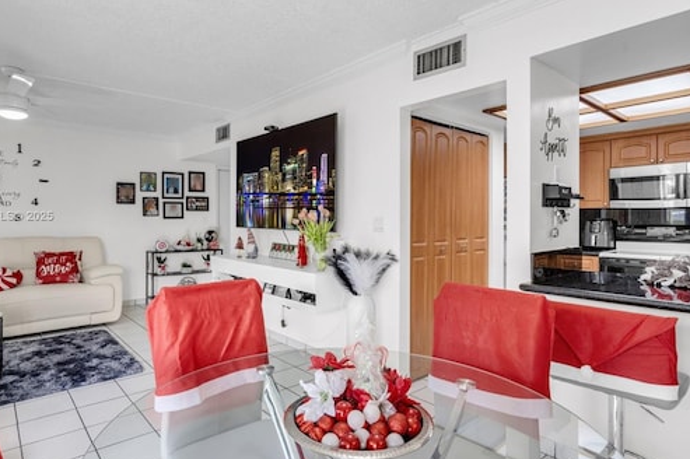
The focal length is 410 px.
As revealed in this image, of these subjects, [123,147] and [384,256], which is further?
[123,147]

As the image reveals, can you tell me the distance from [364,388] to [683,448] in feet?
5.80

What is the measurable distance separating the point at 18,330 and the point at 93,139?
2.66 metres

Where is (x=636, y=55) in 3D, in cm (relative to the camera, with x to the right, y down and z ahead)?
(164, -99, 241)

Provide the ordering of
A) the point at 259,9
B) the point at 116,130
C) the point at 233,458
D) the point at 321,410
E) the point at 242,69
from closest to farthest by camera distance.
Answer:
1. the point at 321,410
2. the point at 233,458
3. the point at 259,9
4. the point at 242,69
5. the point at 116,130

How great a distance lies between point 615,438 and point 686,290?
0.85 m

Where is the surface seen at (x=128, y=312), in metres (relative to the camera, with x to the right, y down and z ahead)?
(-2.98, 1.13, 5.50)

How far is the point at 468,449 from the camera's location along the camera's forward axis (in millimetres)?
1543

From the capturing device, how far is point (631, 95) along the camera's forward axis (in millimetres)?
3343

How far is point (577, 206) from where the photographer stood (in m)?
2.98

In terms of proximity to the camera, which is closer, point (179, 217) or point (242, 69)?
point (242, 69)

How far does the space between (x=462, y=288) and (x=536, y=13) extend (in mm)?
1615

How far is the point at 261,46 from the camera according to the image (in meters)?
2.93

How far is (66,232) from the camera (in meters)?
5.32

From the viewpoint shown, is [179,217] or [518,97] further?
[179,217]

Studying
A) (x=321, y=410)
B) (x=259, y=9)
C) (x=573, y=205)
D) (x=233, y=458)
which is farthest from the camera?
(x=573, y=205)

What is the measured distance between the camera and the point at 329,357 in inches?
54.3

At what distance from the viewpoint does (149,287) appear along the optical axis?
6011 millimetres

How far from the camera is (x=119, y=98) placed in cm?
410

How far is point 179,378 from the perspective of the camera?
1712 millimetres

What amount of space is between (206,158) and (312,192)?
3079 mm

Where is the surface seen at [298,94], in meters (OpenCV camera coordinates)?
(-0.46, -1.32, 3.94)

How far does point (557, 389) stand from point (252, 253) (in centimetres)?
308
